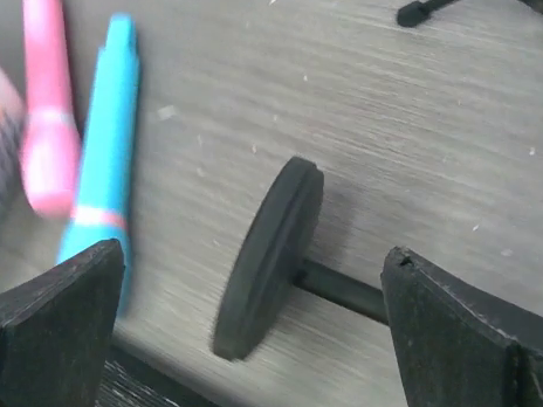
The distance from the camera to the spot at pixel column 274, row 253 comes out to 24.2 cm.
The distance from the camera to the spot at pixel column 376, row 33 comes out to 35.2 cm.
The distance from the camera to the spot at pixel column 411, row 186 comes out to 31.6 cm.
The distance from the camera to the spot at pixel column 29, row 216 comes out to 39.1 cm.
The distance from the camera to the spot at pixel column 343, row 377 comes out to 29.5 cm.
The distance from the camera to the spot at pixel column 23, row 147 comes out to 36.1 cm.
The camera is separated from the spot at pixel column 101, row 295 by 13.1 cm.
